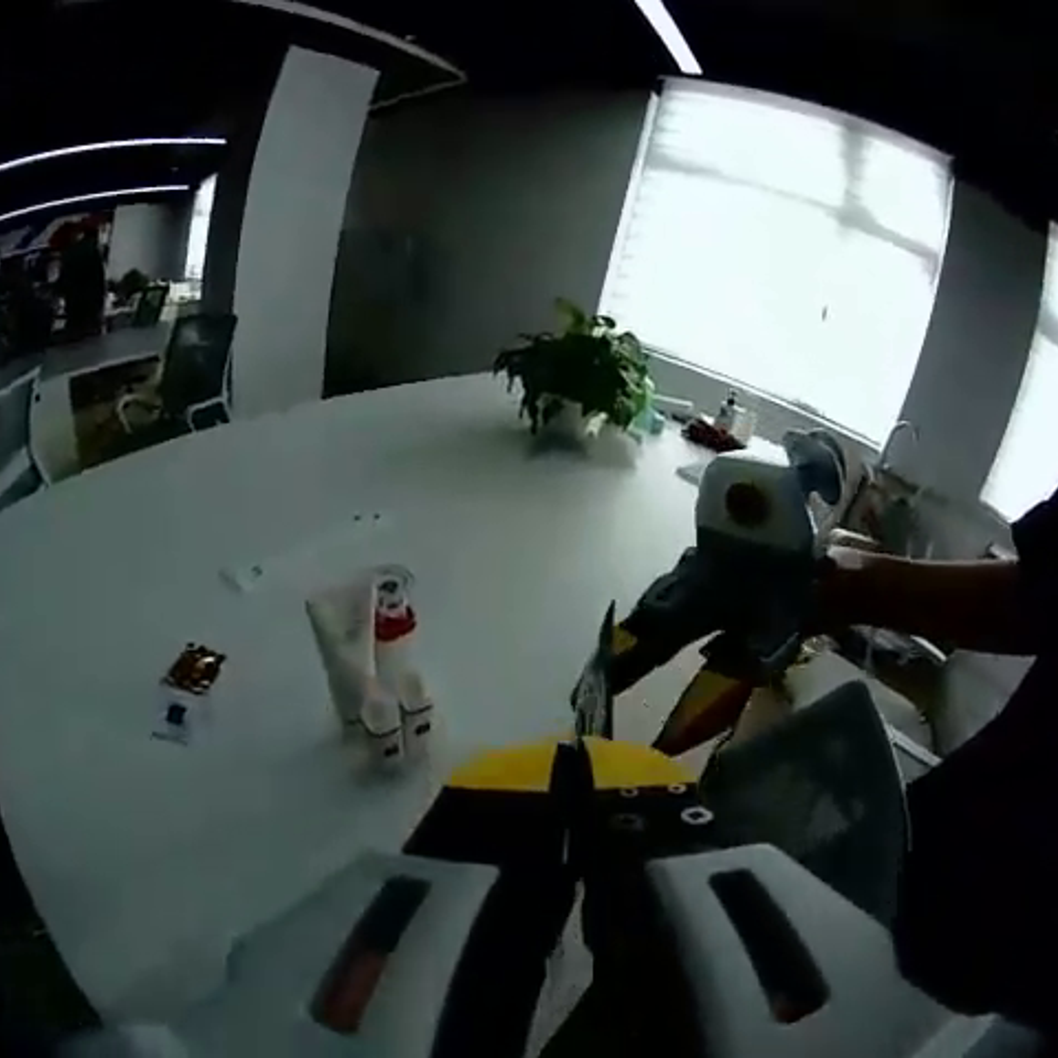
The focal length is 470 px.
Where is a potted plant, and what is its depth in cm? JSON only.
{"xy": [580, 375], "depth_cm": 105.3}
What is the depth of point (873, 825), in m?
0.237
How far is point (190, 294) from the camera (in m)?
3.489
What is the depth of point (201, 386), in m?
1.577
